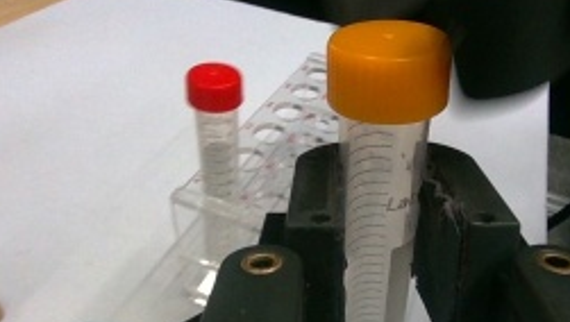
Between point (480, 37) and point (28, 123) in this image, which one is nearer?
point (480, 37)

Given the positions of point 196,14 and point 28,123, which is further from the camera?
point 196,14

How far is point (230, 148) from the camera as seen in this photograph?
20.3 centimetres

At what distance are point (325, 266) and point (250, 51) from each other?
426mm

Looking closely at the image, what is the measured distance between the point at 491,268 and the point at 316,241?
0.086ft

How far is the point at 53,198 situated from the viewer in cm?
31.3

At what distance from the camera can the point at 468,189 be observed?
0.08 m

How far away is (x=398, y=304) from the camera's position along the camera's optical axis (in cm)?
9.7

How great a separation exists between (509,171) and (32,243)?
0.32 metres

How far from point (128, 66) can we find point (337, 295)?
40.7cm

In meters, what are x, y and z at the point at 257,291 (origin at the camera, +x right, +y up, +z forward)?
(-0.003, -0.017, 0.064)

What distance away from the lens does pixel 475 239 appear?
6.8 cm

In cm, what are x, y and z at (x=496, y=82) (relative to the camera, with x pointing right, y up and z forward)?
(3.1, 1.1, 7.0)

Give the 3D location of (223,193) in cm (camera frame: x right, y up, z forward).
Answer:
(-2.6, -1.4, 21.5)

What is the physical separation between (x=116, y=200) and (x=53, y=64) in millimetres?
187

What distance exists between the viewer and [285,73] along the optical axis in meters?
0.45

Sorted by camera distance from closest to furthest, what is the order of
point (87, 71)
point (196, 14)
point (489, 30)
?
point (489, 30)
point (87, 71)
point (196, 14)

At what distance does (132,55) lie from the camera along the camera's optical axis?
1.511 ft

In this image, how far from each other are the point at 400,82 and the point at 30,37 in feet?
1.58

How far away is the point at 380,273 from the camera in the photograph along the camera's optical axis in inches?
3.62

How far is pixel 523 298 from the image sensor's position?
0.06m

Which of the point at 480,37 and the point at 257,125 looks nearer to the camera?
the point at 480,37

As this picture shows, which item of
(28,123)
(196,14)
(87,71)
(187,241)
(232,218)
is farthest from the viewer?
(196,14)
